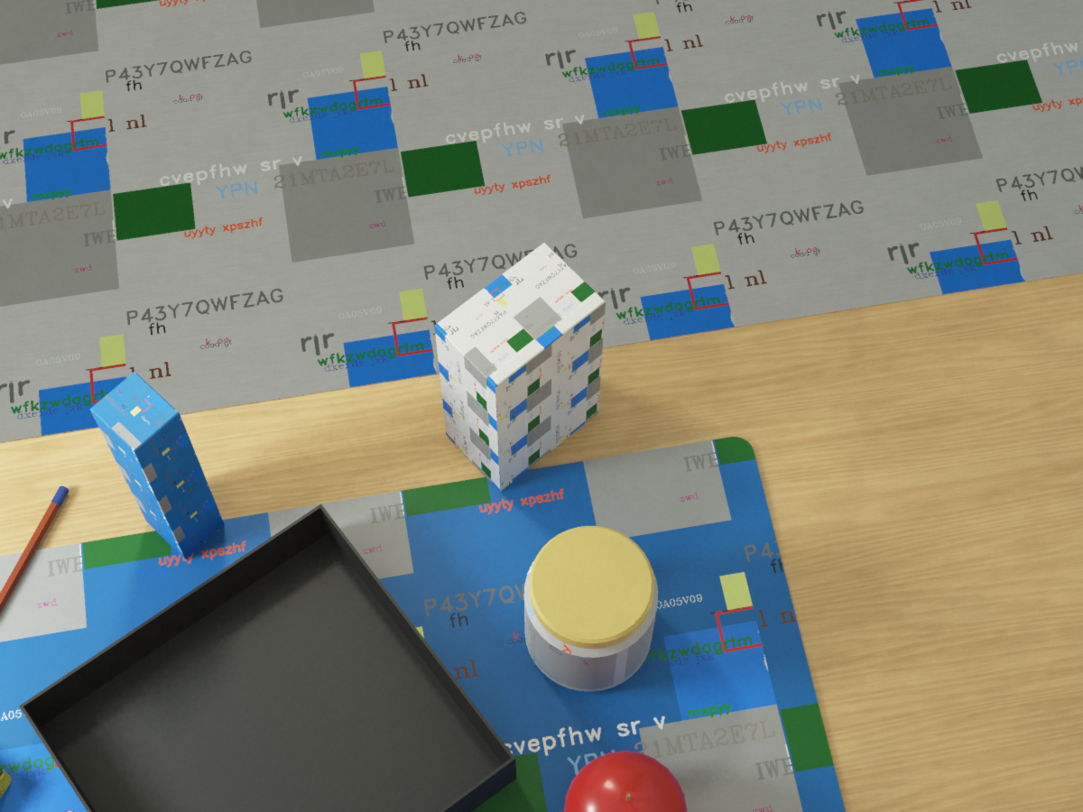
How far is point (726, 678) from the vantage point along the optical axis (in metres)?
1.253

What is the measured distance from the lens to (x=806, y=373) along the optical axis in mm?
1361

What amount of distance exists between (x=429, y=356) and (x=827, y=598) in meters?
1.052

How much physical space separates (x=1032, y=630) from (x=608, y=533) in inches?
12.53

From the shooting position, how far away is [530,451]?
1.298 metres

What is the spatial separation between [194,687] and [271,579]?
92 mm

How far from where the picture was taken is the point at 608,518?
130.6cm

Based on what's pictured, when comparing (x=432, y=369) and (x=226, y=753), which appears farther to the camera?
(x=432, y=369)

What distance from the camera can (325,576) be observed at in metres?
1.283

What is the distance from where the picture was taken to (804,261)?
7.608 ft

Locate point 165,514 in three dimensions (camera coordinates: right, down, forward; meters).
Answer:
(-0.252, 0.073, 1.218)

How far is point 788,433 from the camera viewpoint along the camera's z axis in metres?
1.339

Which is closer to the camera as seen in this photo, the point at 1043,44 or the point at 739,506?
the point at 739,506

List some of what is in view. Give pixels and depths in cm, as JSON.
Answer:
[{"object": "jar", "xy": [589, 608], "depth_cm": 117.1}]

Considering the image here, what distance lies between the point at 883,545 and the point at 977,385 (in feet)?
0.498

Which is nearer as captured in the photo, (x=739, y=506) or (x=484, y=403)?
(x=484, y=403)

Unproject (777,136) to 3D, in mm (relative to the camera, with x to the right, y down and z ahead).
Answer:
(312, -357, 2404)

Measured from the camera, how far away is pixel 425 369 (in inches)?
88.55
